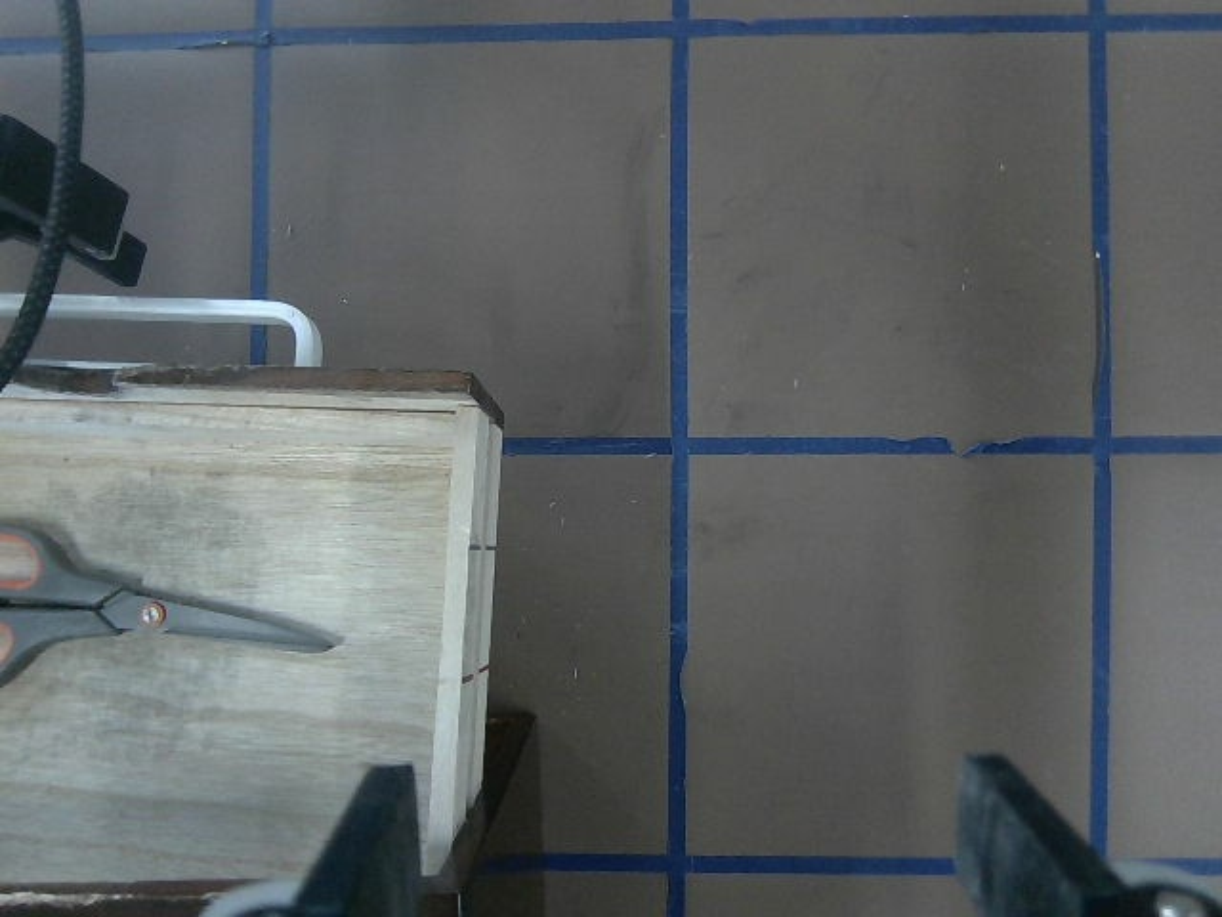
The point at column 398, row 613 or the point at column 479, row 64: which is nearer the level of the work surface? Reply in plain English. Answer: The point at column 479, row 64 is lower.
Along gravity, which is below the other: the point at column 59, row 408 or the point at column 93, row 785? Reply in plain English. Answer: It's the point at column 93, row 785.
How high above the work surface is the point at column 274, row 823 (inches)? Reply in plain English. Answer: Its height is 5.1in.
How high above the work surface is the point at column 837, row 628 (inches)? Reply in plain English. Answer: Its height is 0.0in.
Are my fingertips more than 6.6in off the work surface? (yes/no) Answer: Yes.
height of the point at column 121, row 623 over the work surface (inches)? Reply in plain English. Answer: It's 4.9in up.
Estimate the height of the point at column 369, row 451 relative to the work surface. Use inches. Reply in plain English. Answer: It's 4.6in up.
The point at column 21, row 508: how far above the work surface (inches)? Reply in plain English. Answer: Its height is 4.4in.
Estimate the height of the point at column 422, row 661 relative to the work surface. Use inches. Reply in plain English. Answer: Its height is 4.8in.
